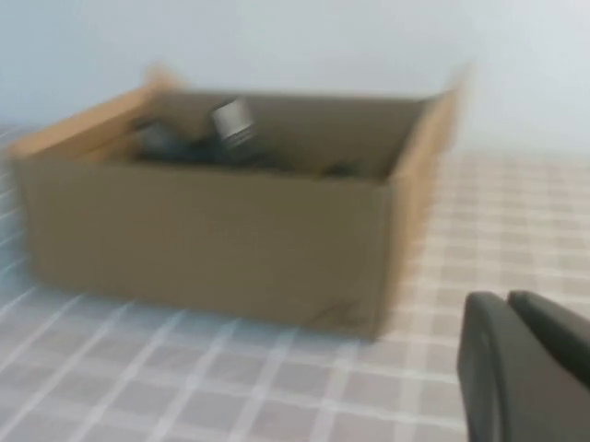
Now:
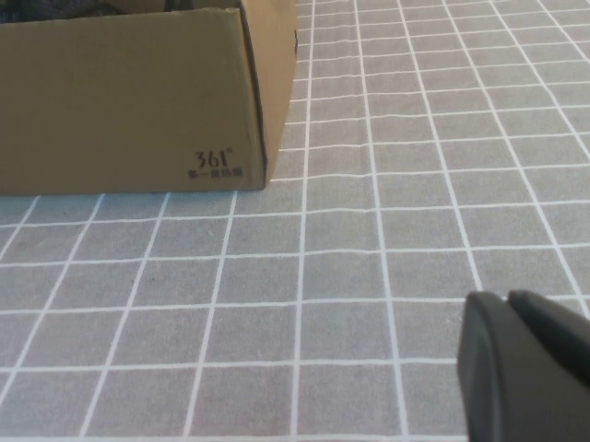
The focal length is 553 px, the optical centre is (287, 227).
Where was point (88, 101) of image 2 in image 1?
[235, 242]
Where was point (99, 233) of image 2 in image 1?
[216, 361]
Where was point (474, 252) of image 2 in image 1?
out of view
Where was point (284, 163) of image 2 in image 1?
[394, 322]
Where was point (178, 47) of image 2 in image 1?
[325, 211]
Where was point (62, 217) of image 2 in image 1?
[185, 339]
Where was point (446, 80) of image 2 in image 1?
[567, 268]
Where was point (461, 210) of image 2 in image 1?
hidden
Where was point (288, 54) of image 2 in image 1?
[411, 220]
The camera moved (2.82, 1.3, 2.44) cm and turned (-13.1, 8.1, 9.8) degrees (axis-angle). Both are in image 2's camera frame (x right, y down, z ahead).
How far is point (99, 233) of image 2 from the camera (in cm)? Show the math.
Same point in image 1: (216, 361)
Lens distortion: small
With the camera's turn undone = (216, 361) rotated by (13.1, -8.1, -9.8) degrees = (151, 251)
Parallax in x = 151 - 99 = 52 px
Pixels from centre = 151 - 287 = -136 px
Depth = (focal length * move right - pixels from centre * move ahead) / parallax = (553 * 2.82 - (-136) * 2.44) / 52 = (1559.46 - (-331.84)) / 52 = 1891.3 / 52 = 36.4 cm
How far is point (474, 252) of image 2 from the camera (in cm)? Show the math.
Same point in image 1: out of view, so can't triangulate
Depth by eye: about 32.3 cm
